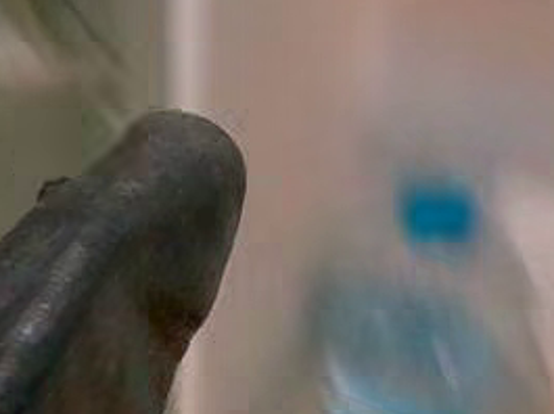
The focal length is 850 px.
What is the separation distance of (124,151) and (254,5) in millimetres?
157

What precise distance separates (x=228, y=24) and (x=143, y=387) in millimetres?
172

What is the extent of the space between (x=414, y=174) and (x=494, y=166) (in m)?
0.029

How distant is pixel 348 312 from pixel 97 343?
231mm

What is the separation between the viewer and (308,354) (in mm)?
304

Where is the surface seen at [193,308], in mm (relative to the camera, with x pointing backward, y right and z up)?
(-92, -9, -10)

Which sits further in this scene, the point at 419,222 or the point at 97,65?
the point at 97,65

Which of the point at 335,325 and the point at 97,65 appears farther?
the point at 97,65

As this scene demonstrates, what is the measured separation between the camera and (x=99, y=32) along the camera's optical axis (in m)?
0.416

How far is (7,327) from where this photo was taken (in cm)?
6.5

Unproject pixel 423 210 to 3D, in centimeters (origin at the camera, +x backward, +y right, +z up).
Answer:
(-27.7, 4.9, -0.1)

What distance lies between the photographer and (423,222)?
0.278 m

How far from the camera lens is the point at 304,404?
0.307m

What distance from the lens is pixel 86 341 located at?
68 mm

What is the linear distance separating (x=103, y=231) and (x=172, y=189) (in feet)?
0.039

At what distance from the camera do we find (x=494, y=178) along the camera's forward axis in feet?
0.903

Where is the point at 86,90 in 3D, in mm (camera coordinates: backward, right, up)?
(-452, -98, 61)

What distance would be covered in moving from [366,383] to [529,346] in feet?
0.193

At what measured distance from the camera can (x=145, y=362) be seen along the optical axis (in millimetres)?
80

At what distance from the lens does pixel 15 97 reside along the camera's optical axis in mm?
450
